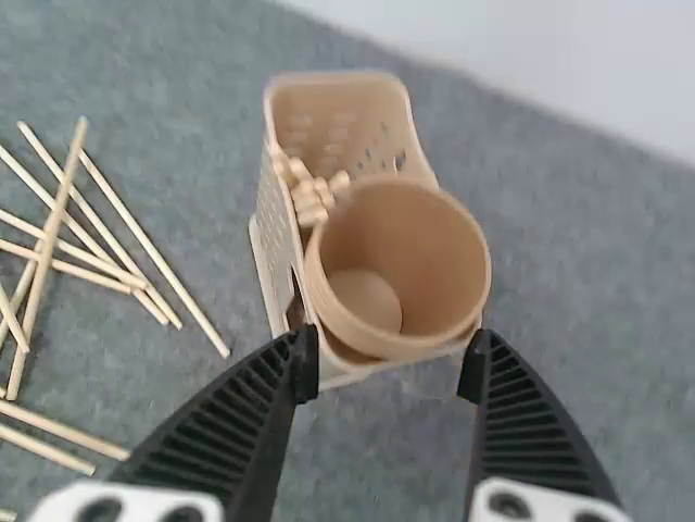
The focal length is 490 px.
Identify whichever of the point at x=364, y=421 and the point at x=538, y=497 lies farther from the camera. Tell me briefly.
The farther one is the point at x=364, y=421.
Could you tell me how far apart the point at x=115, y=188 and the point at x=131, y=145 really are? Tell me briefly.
They're about 3.9 centimeters apart.
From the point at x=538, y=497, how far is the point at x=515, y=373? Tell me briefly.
I get 3.8 centimeters.
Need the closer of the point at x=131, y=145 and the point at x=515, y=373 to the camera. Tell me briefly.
The point at x=515, y=373 is closest.
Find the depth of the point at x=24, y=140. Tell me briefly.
The depth is 35.5 centimeters.
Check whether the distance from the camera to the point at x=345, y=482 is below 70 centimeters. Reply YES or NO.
YES.
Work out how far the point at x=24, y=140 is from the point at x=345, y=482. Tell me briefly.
33.4 centimeters or so.
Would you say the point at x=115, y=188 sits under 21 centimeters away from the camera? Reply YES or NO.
NO.
